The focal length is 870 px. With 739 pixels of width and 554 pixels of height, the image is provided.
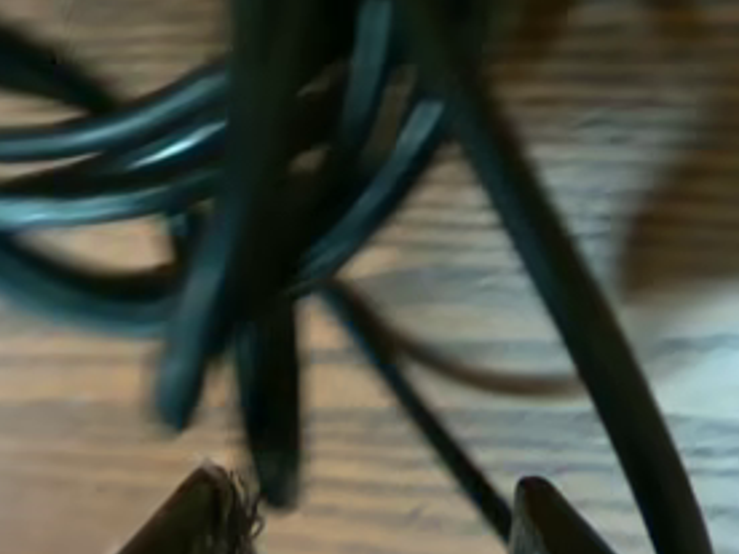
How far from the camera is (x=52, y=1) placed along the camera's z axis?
0.122m

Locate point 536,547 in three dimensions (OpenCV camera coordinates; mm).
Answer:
(16, 26, 85)

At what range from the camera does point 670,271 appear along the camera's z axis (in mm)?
104

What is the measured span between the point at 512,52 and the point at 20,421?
0.138m

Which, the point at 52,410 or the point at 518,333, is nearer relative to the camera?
the point at 518,333

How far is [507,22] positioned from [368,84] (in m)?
0.019

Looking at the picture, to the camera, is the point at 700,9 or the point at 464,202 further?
the point at 464,202

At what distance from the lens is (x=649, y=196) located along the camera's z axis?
0.328 feet

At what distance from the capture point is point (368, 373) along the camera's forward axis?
135mm

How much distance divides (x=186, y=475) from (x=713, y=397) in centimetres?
10.1

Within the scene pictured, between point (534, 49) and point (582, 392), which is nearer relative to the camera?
point (534, 49)

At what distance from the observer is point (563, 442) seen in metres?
0.126

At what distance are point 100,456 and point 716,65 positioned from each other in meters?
0.141

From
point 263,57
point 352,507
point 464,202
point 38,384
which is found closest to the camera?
point 263,57

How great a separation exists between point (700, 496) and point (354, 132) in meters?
0.071

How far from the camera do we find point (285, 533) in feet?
0.547

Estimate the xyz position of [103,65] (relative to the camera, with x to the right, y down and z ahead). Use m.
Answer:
(-0.039, -0.031, 0.124)

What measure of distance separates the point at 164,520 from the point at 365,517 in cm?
7.8

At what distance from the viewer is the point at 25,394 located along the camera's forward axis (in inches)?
7.11

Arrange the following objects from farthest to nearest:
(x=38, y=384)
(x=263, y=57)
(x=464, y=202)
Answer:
(x=38, y=384)
(x=464, y=202)
(x=263, y=57)

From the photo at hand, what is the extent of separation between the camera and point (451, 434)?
135 mm

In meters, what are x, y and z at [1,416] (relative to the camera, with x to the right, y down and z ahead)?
(-0.078, 0.029, 0.189)

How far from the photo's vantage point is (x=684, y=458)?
118 mm
